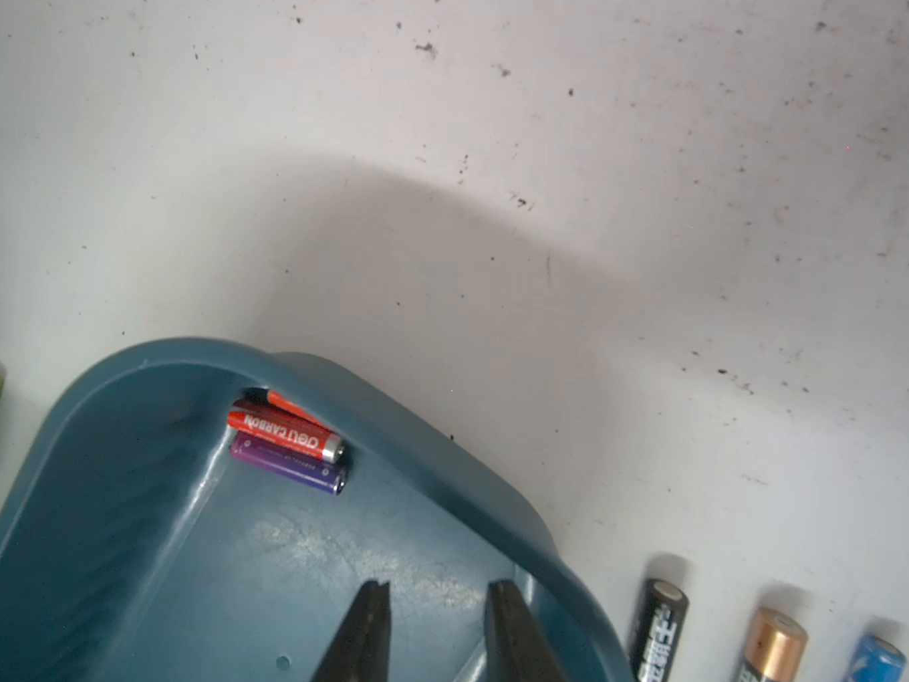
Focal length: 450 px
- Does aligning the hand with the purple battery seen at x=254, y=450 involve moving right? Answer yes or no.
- no
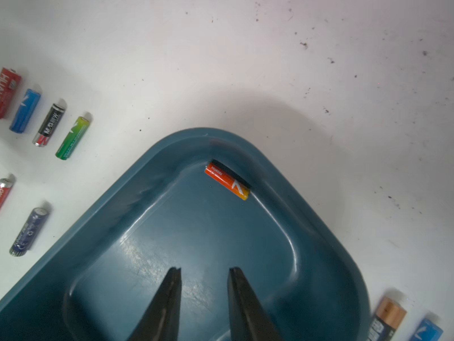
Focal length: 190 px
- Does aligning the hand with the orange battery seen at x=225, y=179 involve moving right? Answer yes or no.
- yes
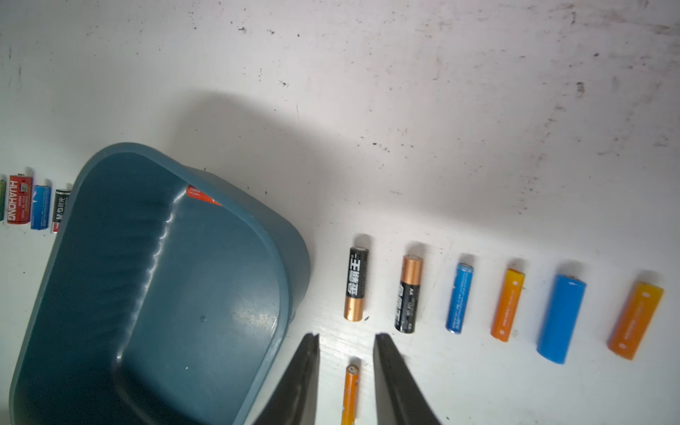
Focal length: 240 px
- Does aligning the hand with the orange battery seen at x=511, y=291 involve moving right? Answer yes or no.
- yes
